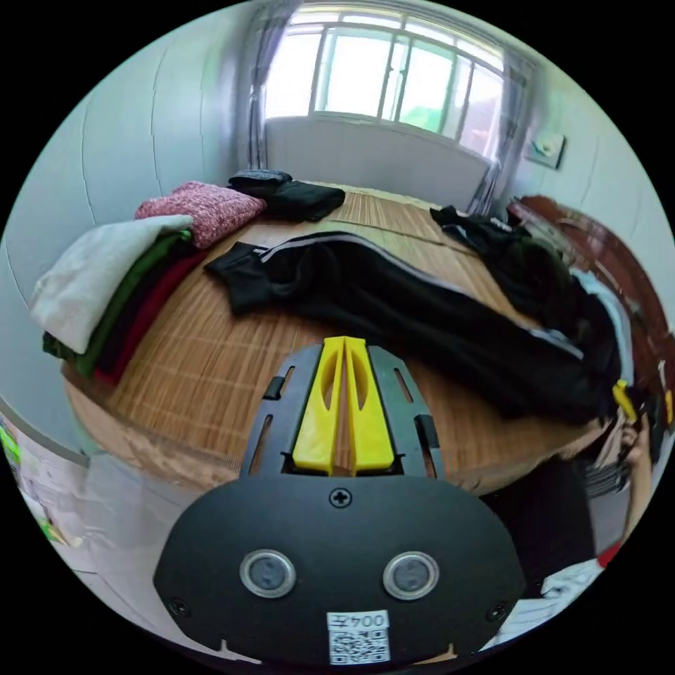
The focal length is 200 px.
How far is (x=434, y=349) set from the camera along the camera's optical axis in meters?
0.318

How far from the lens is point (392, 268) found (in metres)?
0.383

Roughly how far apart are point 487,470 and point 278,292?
1.658 ft

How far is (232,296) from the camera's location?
1.220 ft

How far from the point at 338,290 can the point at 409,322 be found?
153 millimetres

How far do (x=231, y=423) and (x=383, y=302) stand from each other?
13.16 inches

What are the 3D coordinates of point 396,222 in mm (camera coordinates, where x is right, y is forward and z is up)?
(266, 812, 578)

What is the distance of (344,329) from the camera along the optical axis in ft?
1.203

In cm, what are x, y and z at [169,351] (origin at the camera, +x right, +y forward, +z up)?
(-33.2, 30.1, -1.3)

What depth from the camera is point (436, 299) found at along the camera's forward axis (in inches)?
14.38

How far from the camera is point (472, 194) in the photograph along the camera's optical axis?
1667 mm

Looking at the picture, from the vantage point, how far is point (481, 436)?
27.0 cm

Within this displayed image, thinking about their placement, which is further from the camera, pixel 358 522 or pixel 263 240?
pixel 263 240

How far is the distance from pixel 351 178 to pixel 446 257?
6.301 ft

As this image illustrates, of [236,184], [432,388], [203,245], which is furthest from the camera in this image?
[236,184]

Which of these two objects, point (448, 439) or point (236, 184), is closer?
point (448, 439)

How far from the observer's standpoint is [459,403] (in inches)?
12.07

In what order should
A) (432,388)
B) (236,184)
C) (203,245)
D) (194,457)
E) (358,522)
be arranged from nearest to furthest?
(358,522)
(194,457)
(432,388)
(203,245)
(236,184)

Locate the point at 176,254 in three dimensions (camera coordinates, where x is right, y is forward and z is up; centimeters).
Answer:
(-42.3, 37.3, 23.3)

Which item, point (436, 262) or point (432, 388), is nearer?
point (432, 388)

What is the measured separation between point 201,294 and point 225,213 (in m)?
0.326

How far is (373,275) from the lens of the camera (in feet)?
1.260

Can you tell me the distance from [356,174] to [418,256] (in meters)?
1.951
